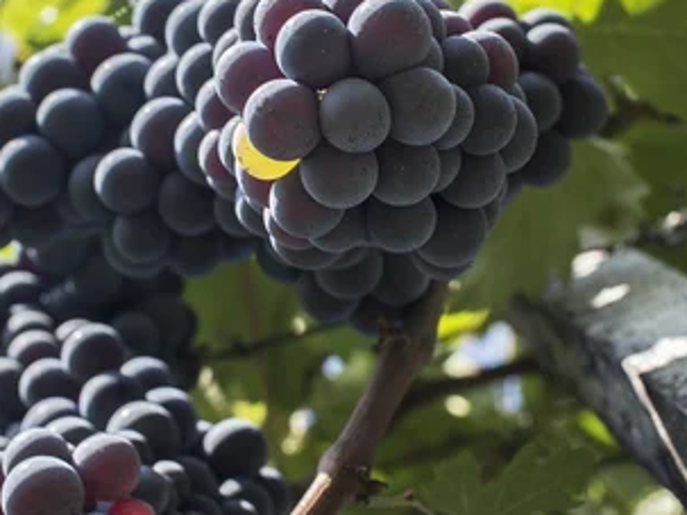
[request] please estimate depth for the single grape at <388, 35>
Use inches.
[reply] 14.3 in or so.
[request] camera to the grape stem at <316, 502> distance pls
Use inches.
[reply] Estimated at 15.2 in.
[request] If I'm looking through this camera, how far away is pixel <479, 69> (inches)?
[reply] Pixel <479, 69> sits about 15.1 in away.
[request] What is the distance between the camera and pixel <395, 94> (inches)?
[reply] Its depth is about 14.4 in.
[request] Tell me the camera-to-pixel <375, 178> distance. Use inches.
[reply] Approximately 14.6 in.
